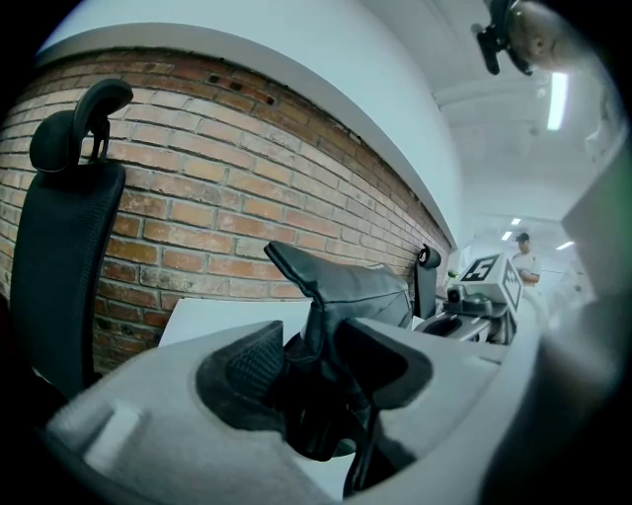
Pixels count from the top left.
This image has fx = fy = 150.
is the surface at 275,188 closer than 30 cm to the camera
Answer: No
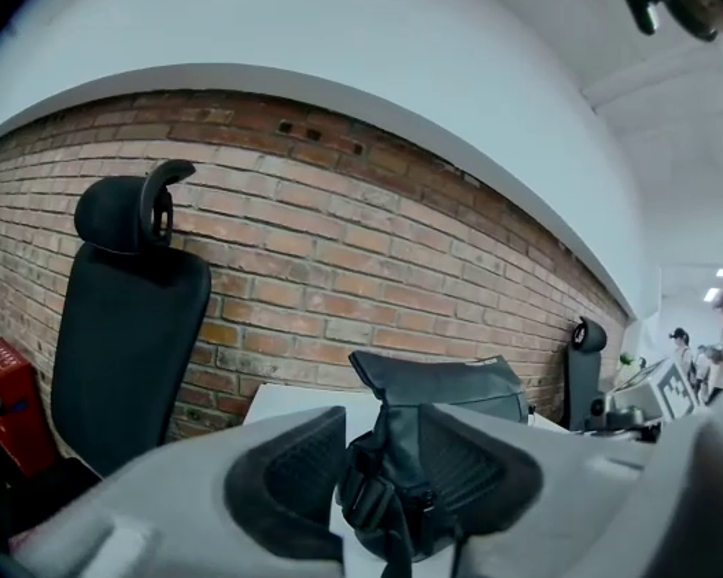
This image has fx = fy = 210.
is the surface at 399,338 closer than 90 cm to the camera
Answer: Yes
